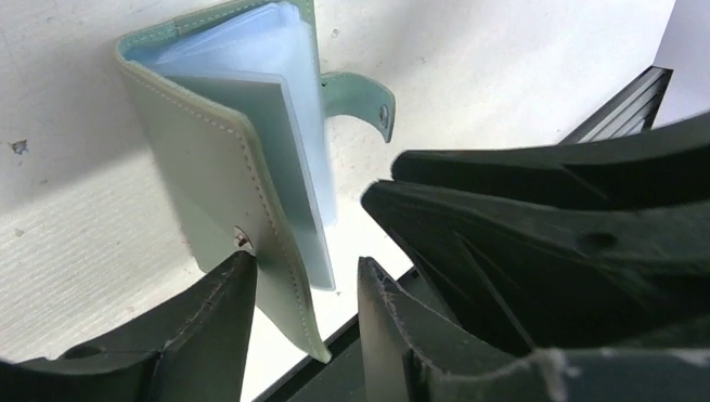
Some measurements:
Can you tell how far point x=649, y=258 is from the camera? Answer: 10.9 cm.
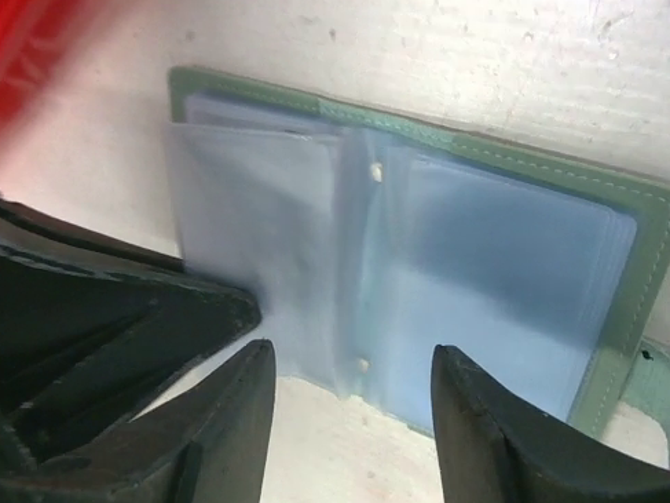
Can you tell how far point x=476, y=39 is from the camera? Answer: 14.6 cm.
